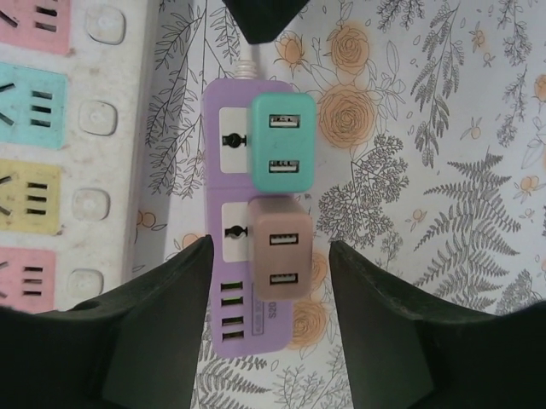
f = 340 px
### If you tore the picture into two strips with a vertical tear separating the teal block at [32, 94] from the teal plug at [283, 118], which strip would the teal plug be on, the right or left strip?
right

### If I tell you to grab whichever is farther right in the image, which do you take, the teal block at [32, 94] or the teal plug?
the teal plug

